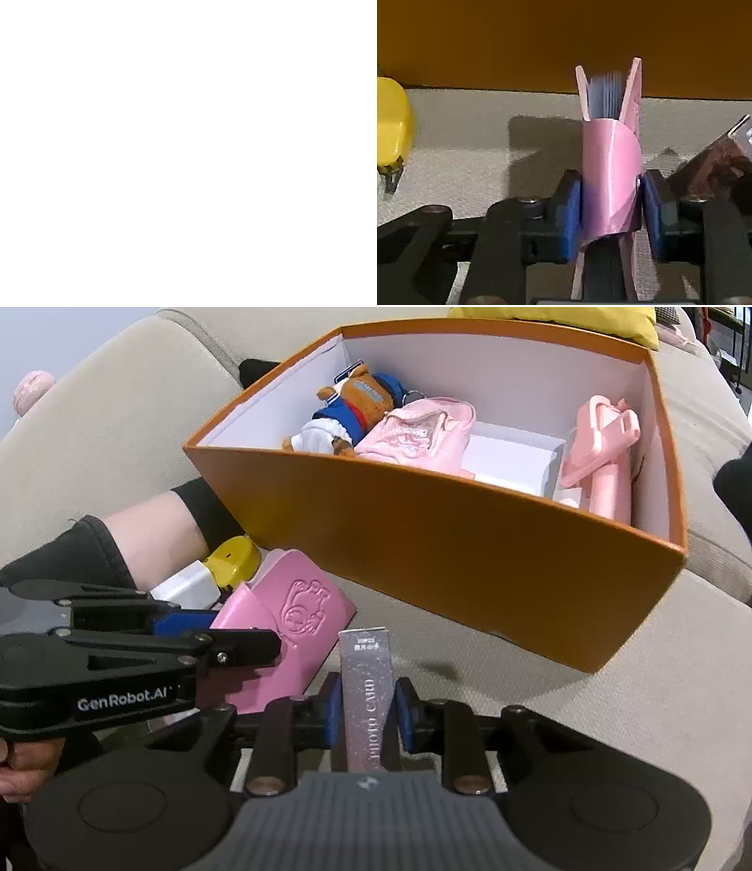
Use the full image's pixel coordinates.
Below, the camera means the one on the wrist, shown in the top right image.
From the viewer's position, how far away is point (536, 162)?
231mm

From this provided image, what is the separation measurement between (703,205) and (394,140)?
0.164 metres

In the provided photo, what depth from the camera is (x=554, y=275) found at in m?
0.204

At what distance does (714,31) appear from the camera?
0.195 metres

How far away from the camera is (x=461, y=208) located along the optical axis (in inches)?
8.58

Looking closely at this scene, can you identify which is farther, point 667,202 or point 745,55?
point 745,55

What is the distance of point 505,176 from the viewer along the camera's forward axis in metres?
0.227

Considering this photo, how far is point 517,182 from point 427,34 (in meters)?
0.086

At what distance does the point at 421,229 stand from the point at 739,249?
0.065 m

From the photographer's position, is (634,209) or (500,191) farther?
(500,191)

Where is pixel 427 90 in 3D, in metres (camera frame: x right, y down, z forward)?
(-0.079, -0.033, 0.242)

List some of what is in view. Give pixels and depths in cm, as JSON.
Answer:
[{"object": "orange box", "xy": [613, 13], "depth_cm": 18.5}, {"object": "photo card box", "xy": [735, 154], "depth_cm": 17.7}, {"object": "pink card holder", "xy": [609, 154], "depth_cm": 14.1}]

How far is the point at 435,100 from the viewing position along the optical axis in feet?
0.789

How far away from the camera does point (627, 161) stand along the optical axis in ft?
0.468

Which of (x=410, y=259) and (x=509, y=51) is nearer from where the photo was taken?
(x=410, y=259)

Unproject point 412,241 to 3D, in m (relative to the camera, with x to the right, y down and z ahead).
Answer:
(-0.031, 0.019, 0.085)

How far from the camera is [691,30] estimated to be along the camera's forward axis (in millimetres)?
195

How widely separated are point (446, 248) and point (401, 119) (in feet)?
0.457
